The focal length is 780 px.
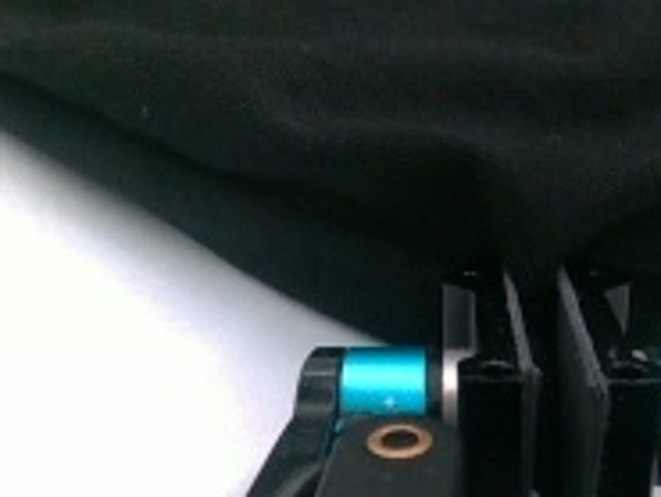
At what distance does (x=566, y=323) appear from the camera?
0.089 meters

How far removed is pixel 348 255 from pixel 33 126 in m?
0.062

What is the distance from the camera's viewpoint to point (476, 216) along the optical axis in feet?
0.341

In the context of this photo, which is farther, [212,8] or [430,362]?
[212,8]

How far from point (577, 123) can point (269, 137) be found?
50mm

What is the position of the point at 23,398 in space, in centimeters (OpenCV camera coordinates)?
(-4.4, 2.2, 11.9)

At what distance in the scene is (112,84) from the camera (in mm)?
125

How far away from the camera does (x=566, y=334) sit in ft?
0.289

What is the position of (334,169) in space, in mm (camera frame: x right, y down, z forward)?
(1, -11, 110)

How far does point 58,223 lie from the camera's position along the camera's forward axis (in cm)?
14.0

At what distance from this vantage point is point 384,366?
0.275ft

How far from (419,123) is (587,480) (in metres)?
0.060

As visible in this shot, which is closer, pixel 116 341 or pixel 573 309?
pixel 573 309

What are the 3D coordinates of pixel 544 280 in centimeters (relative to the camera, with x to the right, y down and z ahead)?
(2.8, 0.4, 9.9)

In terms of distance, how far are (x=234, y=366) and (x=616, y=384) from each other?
63mm

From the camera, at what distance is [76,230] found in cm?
13.9

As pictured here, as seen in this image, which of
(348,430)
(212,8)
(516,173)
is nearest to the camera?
(348,430)

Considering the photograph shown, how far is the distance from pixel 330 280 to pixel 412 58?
0.043 metres

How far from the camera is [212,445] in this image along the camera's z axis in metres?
0.111

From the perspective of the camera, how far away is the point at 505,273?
10.0cm

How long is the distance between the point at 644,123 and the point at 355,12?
5.7cm

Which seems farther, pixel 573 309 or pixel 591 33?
pixel 591 33

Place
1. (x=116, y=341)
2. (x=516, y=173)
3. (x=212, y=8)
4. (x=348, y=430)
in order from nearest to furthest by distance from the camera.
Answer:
(x=348, y=430), (x=516, y=173), (x=116, y=341), (x=212, y=8)
